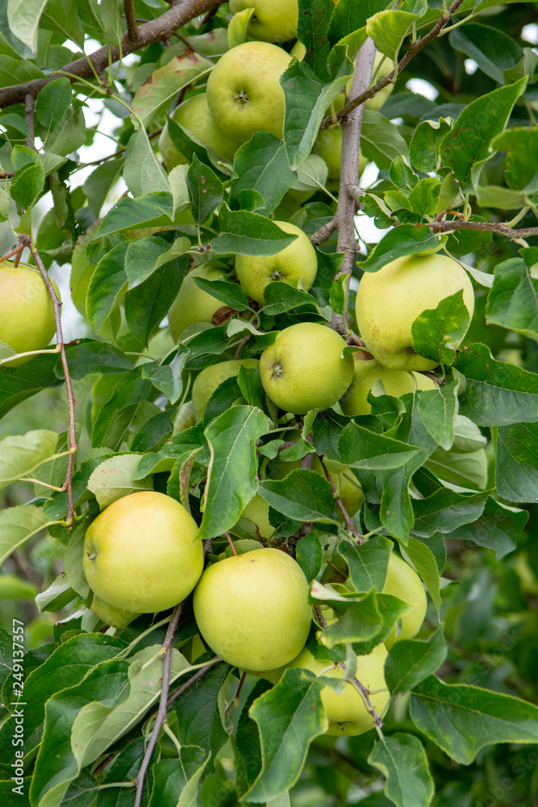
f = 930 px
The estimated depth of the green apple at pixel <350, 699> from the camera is 525 mm.
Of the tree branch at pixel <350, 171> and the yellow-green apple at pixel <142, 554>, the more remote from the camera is the tree branch.
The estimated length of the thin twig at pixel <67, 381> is 191 mm.
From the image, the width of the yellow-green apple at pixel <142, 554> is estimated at 71 mm.
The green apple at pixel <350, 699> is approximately 74 mm in width.
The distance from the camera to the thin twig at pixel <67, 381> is 583 mm.
